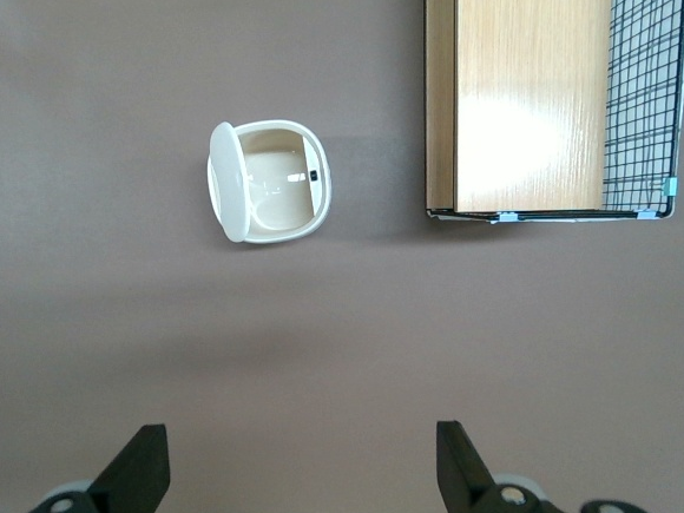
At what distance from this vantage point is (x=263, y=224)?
62.5cm

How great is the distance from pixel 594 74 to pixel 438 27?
210 millimetres

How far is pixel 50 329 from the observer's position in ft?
2.105

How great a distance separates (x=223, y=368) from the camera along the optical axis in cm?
65.5

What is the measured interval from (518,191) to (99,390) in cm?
62.7

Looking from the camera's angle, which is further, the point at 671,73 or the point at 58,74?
the point at 58,74

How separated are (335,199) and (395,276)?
137 millimetres

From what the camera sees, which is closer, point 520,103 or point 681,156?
point 520,103

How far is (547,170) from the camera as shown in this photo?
18.54 inches

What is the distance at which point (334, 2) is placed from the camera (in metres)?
0.595

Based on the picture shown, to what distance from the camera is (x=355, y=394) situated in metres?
0.664

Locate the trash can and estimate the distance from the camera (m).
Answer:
(273, 183), 0.619 m

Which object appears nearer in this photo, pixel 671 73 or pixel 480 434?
pixel 671 73

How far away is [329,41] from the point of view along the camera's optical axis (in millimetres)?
601

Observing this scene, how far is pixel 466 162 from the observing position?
467mm

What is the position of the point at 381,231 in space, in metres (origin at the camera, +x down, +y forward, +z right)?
(-0.034, 0.635, 0.055)

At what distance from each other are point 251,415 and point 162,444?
1.830 ft

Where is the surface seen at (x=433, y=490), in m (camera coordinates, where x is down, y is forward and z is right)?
(0.357, 0.687, 0.139)
